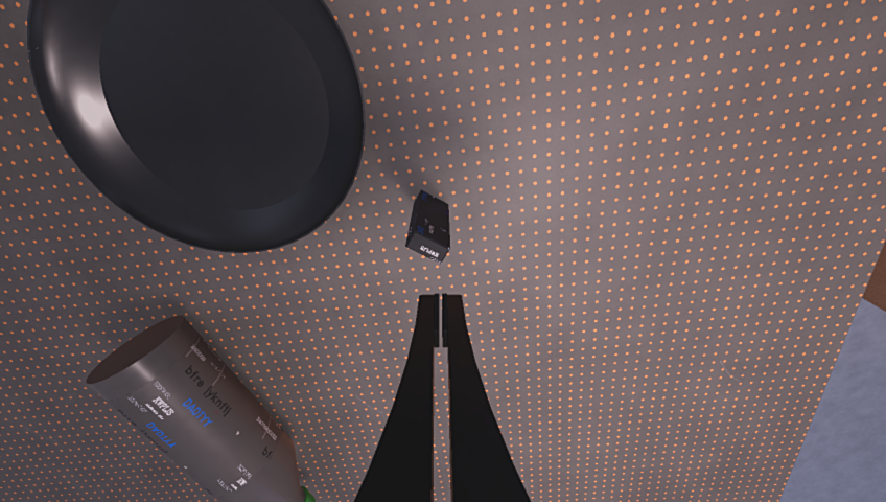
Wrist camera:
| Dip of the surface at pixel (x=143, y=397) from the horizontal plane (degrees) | 20 |
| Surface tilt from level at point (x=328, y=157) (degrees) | 23 |
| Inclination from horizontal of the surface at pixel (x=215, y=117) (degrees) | 0 |
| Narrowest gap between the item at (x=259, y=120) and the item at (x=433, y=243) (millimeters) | 38 |
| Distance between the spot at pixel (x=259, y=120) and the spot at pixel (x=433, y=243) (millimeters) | 127 |
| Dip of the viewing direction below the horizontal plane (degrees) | 64 |
